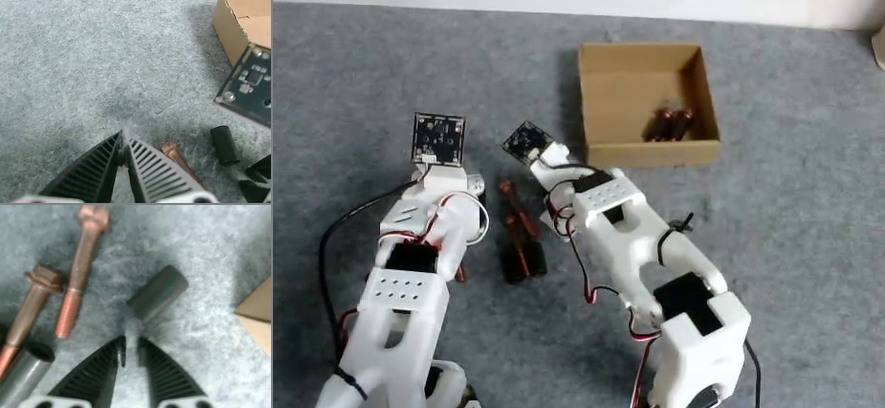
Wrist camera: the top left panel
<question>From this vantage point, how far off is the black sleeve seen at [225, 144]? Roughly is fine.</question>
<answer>8 inches</answer>
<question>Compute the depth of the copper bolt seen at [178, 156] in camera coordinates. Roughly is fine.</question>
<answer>8 inches</answer>
